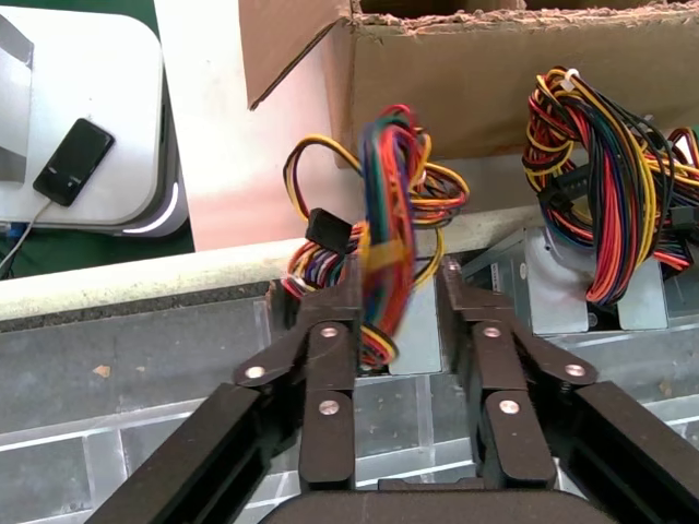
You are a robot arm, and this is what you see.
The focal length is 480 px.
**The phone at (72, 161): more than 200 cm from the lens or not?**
No

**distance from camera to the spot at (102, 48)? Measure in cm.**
94.7 cm

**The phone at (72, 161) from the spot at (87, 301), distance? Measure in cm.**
70.7 cm

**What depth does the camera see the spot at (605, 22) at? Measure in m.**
0.260 m

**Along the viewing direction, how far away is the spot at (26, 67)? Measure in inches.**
36.1 in

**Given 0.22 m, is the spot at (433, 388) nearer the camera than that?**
No

